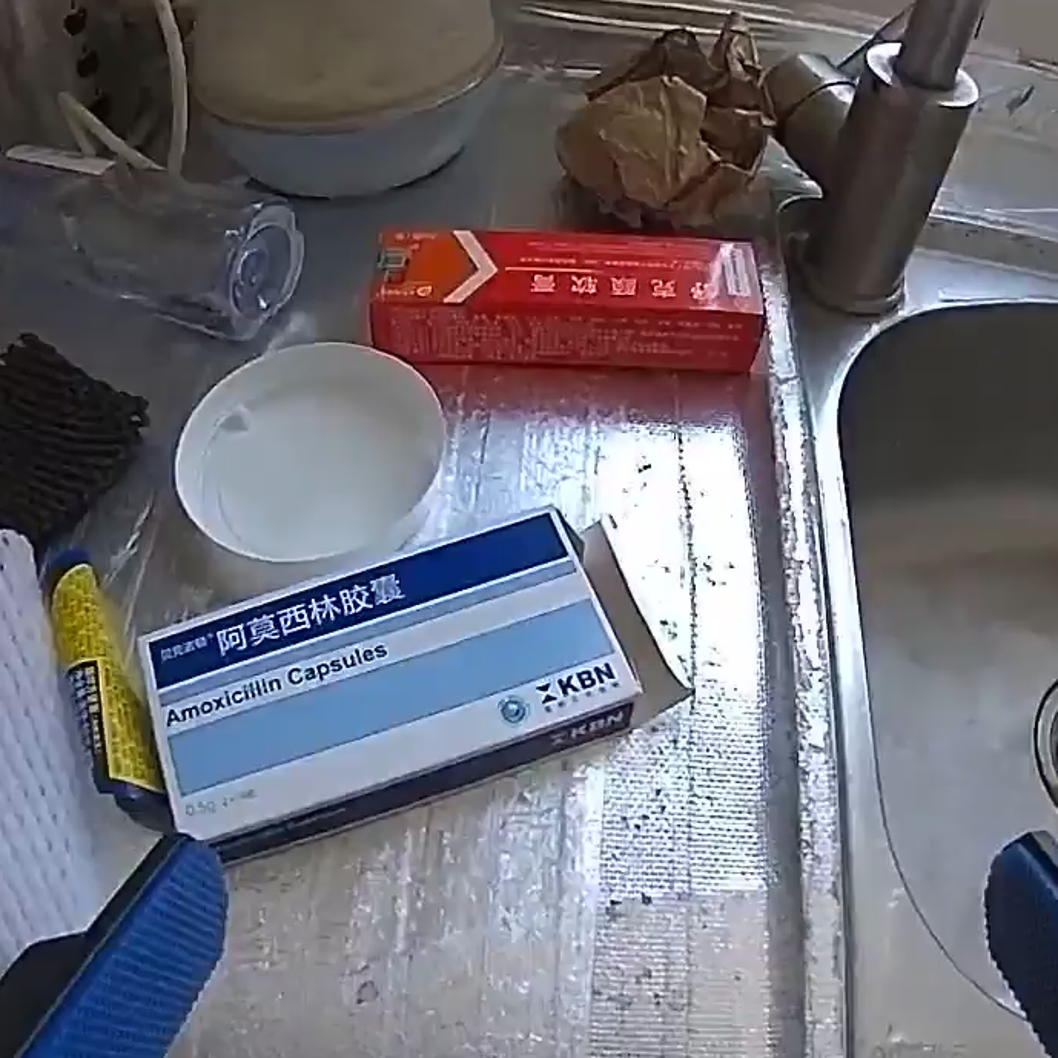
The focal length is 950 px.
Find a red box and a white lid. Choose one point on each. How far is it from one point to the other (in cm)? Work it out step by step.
Red box: at (570, 298), depth ≈ 31.2 cm
White lid: at (310, 461), depth ≈ 30.5 cm
Offset across the image ≈ 10.3 cm
Depth offset = 31.2 - 30.5 = 0.7 cm
Distance = √(offset across the image² + depth offset²) = √(10.3² + 0.7²) = 10.3 cm
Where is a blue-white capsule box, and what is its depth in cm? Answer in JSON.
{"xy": [393, 682], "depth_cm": 24.1}
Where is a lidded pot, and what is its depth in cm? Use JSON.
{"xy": [341, 51], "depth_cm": 32.1}
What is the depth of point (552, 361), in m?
0.332
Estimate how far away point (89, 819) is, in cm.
22.3
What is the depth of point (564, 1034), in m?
0.217
